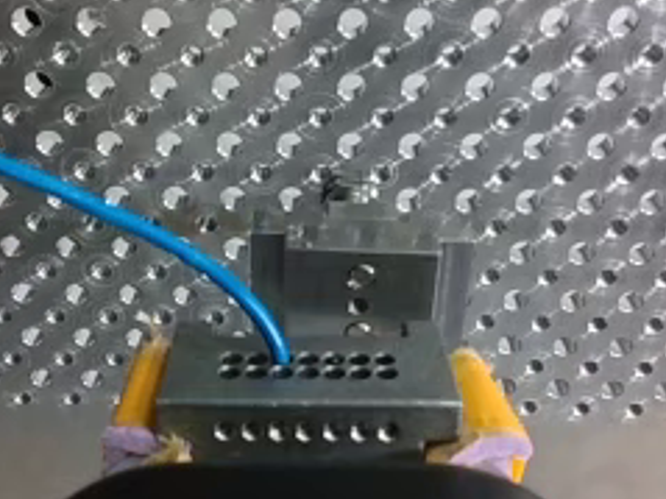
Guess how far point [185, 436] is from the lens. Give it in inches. Depth: 4.5 in.
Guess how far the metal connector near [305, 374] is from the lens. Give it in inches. Depth: 4.7 in.
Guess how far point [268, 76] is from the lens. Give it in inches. Depth: 10.4 in.
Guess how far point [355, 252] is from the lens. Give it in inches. Depth: 5.8 in.
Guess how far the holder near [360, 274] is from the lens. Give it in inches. Depth: 5.9 in.
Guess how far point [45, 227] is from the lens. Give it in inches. Depth: 11.5 in.
